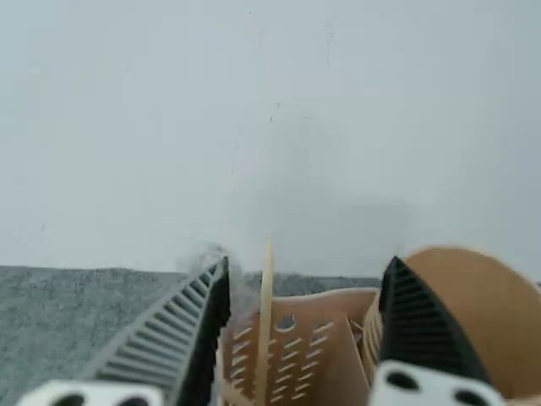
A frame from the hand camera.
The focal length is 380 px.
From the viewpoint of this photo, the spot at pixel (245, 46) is 25.4 centimetres away.
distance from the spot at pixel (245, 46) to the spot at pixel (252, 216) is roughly 15.8 centimetres
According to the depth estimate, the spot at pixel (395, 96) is 28.6 centimetres from the camera.
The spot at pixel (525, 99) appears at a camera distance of 29.8 centimetres.
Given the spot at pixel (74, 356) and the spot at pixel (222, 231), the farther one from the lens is the spot at pixel (222, 231).
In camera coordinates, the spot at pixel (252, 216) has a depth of 36.1 centimetres.
